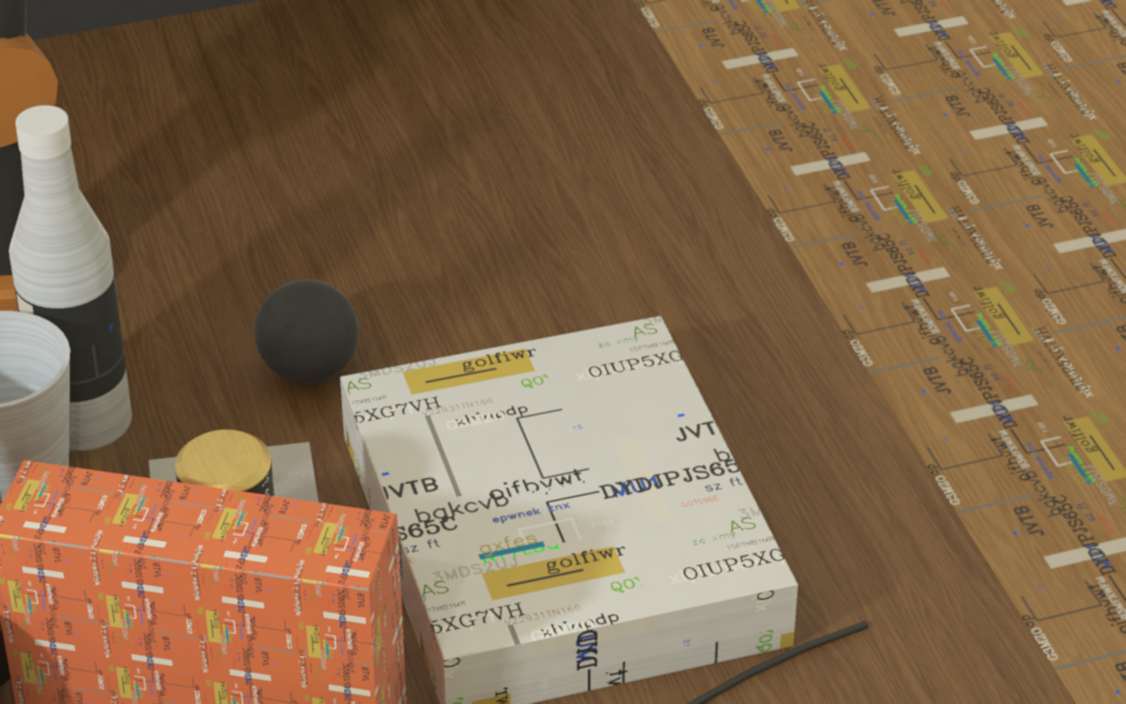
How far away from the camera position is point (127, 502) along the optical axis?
1530 mm

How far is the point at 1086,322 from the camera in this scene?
3232 mm

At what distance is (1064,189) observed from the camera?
342.3cm

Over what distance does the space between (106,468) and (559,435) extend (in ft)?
0.941

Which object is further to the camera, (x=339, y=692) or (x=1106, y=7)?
(x=1106, y=7)

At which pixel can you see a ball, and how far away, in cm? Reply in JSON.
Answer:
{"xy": [306, 332], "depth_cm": 179.2}

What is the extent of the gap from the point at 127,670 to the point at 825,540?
43.4 cm

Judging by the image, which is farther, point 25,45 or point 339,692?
point 25,45

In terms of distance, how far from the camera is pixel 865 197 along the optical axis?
3.410 meters

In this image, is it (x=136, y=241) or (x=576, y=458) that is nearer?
(x=576, y=458)

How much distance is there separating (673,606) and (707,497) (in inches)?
3.65

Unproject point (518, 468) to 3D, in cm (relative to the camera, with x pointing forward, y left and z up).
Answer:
(170.0, 2.6, -6.9)

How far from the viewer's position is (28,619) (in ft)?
5.081

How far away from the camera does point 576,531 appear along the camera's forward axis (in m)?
1.659

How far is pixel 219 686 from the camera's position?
1.552 metres

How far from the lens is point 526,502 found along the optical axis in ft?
5.504

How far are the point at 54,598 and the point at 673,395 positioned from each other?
417 mm

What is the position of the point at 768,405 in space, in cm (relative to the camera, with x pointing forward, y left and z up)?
(182.2, -13.1, -3.4)
